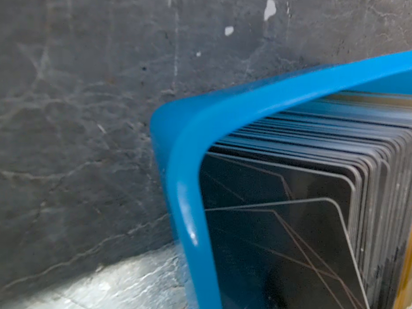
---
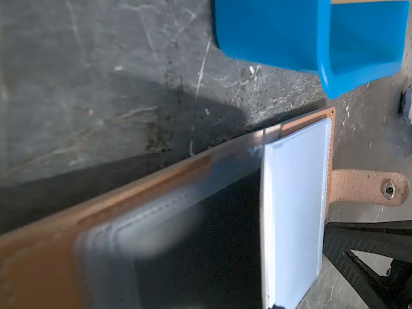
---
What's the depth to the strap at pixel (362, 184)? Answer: approximately 17 centimetres
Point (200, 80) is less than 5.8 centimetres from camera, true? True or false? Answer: false
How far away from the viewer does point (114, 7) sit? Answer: approximately 7 centimetres
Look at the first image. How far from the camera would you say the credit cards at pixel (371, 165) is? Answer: approximately 7 centimetres
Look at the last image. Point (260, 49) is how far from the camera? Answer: approximately 8 centimetres
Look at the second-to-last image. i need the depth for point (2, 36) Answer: approximately 7 centimetres
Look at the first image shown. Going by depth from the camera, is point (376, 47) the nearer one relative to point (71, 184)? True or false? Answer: false
